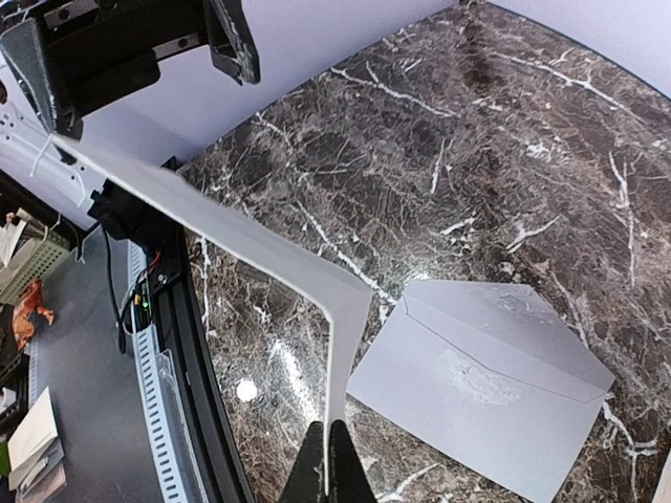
Work out which of the spot at (610, 237) and the spot at (169, 293) is closer to the camera.

The spot at (610, 237).

Work out which of the spot at (73, 347) and the spot at (396, 379) is closer to the camera.

The spot at (396, 379).

Work out which of the spot at (104, 97) and the spot at (386, 326) is closer to the camera.

The spot at (104, 97).

Looking at this photo, what's the depth of the spot at (499, 35)?

0.485 meters.

Between the spot at (396, 379) and the spot at (73, 347), what's the distance?

0.562 meters.

what's the real distance the spot at (386, 326) to the spot at (169, 293)

0.318 meters.

